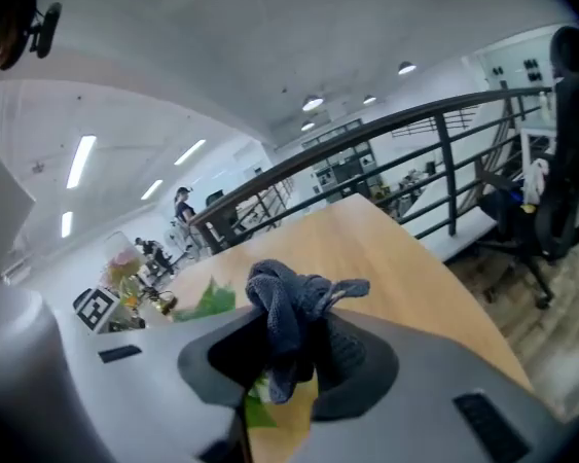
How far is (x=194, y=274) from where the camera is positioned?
29.24 inches

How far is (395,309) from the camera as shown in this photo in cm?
18.7

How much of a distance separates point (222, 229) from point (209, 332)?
90.4 cm

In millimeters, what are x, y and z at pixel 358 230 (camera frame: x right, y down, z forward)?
(186, -1, 400)

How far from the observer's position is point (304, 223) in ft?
2.09

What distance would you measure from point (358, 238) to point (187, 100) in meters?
1.97

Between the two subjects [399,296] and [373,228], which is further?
[373,228]

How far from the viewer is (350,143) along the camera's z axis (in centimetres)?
64.1

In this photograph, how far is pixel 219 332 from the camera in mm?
67

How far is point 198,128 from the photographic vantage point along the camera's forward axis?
3785mm

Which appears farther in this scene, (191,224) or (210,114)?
(210,114)

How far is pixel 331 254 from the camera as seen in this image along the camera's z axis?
37.6cm

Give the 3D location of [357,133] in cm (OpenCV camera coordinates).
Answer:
(31.3, -45.4, 61.1)

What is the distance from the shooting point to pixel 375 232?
0.36m

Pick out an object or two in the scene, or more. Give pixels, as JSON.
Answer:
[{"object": "cloth", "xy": [285, 307]}]

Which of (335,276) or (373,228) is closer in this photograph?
(335,276)

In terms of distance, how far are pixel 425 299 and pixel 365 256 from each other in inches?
5.90

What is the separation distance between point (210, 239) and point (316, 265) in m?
0.80
